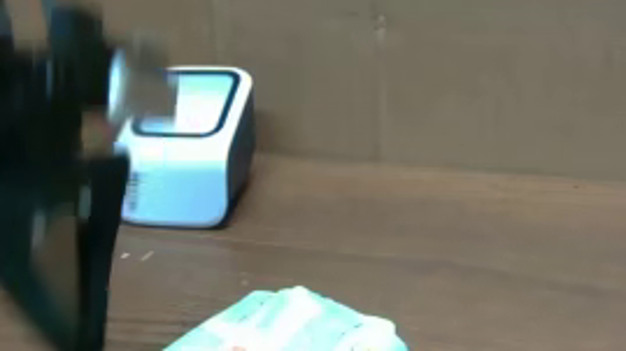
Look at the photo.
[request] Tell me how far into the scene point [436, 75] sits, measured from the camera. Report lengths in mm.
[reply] 616 mm
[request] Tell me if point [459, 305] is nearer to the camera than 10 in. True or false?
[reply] False
